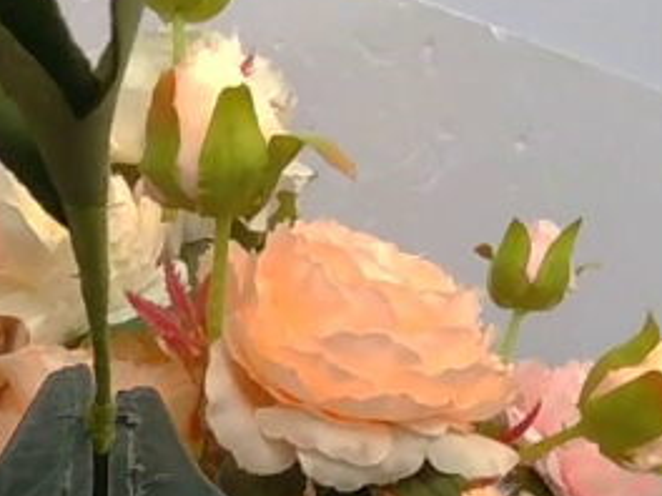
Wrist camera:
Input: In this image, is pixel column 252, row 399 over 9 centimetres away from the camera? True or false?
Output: True
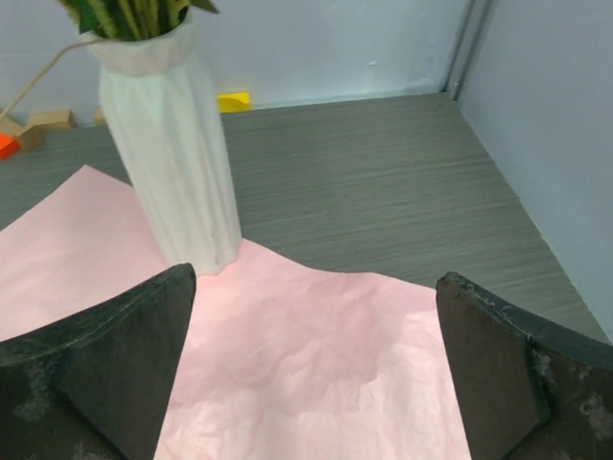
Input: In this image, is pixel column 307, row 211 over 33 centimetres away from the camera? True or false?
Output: True
